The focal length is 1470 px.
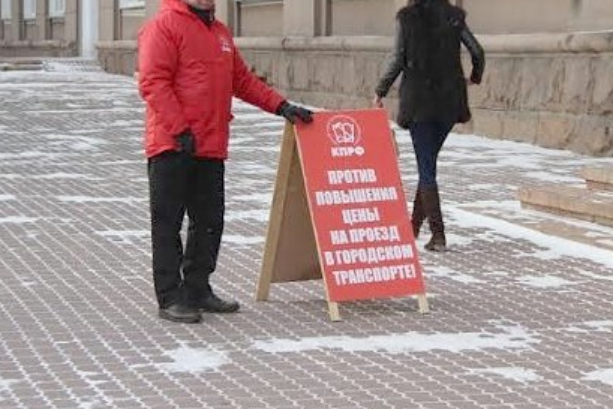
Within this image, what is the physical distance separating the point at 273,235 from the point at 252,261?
139 centimetres

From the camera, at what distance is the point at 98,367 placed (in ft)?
20.3

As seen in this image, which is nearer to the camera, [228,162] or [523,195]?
[523,195]

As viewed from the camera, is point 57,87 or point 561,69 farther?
point 57,87

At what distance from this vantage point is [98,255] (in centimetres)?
909

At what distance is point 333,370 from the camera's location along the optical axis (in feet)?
20.2

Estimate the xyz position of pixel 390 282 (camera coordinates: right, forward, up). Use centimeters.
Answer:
(43, 746, -40)

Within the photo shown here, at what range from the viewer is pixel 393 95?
1846cm

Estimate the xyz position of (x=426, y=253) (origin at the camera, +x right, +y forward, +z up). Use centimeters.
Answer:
(75, 917, -31)

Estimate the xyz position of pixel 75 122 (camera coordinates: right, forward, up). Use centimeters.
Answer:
(-319, 2030, 114)

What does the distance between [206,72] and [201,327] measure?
123 cm

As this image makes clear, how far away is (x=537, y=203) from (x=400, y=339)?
4.32m

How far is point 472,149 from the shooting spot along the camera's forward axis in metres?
15.9

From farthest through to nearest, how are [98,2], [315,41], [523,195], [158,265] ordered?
[98,2] > [315,41] > [523,195] > [158,265]

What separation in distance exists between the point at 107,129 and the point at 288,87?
4.71m

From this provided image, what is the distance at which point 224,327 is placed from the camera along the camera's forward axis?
7054 millimetres

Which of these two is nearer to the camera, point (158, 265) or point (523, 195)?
point (158, 265)

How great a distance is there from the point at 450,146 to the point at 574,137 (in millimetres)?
1708

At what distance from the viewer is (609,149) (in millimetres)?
14360

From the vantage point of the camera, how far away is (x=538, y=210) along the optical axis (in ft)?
35.7

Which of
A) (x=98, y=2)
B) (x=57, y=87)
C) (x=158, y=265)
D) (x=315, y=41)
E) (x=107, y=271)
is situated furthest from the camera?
(x=98, y=2)

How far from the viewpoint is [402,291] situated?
7.43 m

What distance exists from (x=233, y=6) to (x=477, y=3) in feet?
30.4
